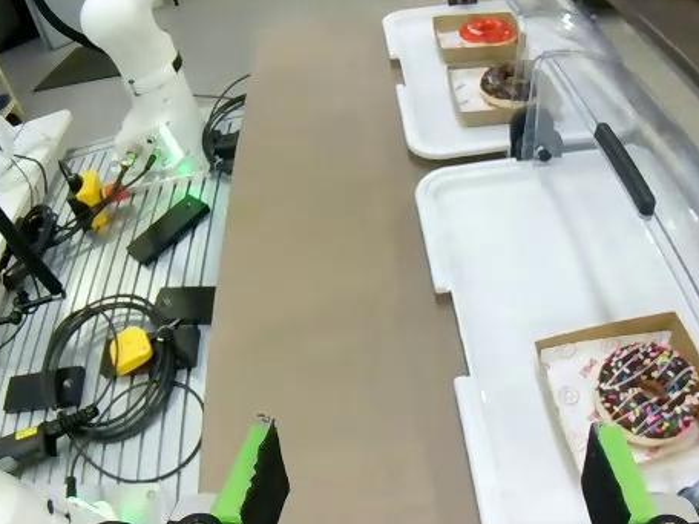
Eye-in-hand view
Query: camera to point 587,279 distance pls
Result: 52.7 cm
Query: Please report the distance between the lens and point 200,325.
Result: 76.9 cm
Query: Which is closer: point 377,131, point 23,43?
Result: point 377,131
